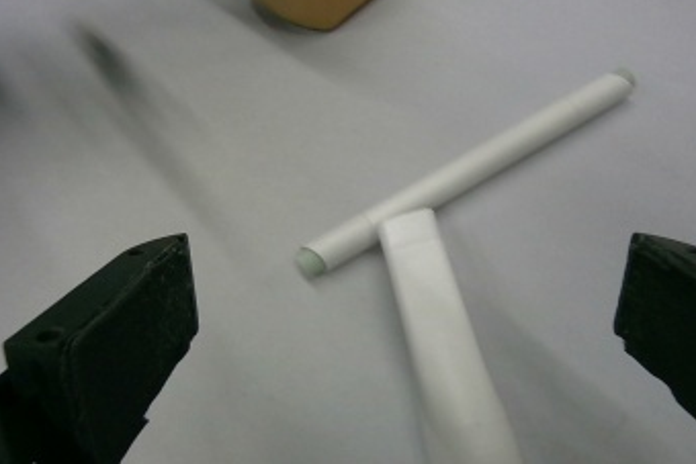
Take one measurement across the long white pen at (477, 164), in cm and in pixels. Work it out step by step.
True size: about 14.4 cm
Endpoints: (301, 266), (631, 76)
Size in pixels = sqrt((631 - 301)^2 + (266 - 76)^2) = 381 px
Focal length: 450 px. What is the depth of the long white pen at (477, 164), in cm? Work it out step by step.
Depth = focal length * true size / size in pixels = 450 * 14.4 / 381 = 17.0 cm
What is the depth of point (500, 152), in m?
0.16
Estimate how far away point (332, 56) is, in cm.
21.6
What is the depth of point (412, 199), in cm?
16.0
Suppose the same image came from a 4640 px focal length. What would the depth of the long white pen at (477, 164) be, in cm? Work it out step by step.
Depth = focal length * true size / size in pixels = 4640 * 14.4 / 381 = 175.4 cm
